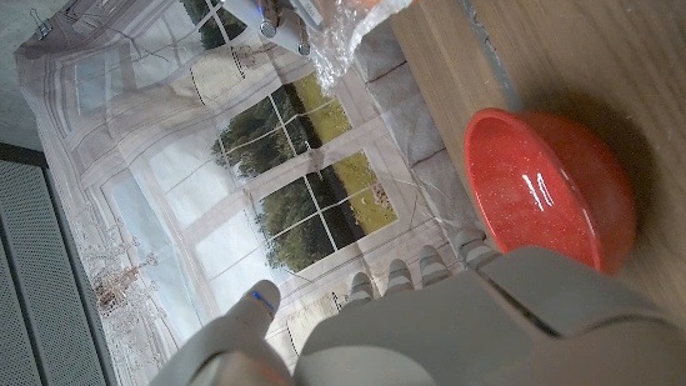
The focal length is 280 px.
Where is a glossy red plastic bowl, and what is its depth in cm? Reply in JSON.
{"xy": [519, 180], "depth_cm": 25.5}
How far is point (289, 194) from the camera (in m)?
0.51
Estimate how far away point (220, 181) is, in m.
0.53
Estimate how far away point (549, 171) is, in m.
0.24
